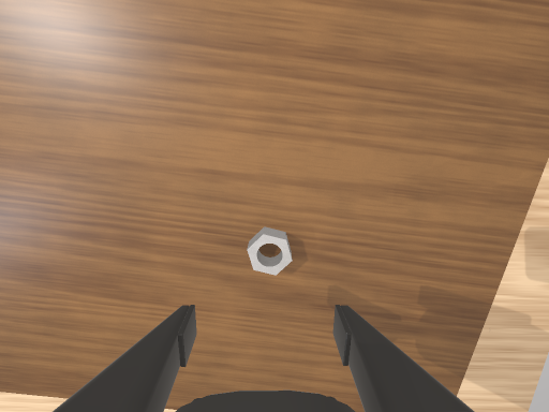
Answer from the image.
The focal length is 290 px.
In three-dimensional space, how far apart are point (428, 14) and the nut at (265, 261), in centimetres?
roughly 21.3 cm
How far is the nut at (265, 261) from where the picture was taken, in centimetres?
Its depth is about 23.7 cm.
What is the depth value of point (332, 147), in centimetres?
22.0 cm from the camera.
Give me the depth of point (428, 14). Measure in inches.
I'd estimate 7.7 in.
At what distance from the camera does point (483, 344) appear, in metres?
That's 0.269 m.
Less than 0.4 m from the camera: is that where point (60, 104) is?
Yep
